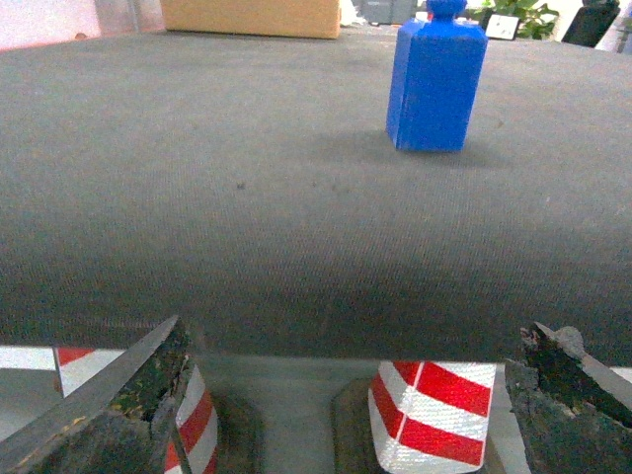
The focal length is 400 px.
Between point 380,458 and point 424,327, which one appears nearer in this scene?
point 424,327

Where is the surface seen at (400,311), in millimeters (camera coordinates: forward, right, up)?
(181, 34, -29)

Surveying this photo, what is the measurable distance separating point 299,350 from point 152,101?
0.947ft

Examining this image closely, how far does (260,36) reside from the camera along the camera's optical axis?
1.057m

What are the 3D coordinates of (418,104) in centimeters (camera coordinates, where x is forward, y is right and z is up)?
(25.1, 5.8, 9.0)

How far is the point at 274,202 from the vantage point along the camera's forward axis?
7.83 inches

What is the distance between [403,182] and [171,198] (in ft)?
0.404

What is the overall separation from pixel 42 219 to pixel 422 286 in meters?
0.178

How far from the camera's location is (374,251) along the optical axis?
176 mm

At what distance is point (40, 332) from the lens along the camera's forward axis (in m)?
0.189

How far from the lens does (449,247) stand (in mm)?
177

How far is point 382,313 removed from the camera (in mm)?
181

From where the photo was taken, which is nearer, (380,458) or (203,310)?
(203,310)

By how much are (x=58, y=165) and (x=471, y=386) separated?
64.2 centimetres

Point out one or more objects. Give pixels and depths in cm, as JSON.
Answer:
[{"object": "table", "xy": [197, 216], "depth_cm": 18.9}]

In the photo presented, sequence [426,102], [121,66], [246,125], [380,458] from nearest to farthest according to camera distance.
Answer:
1. [426,102]
2. [246,125]
3. [121,66]
4. [380,458]

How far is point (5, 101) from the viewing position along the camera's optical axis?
33.9 centimetres

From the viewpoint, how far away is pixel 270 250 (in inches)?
7.09
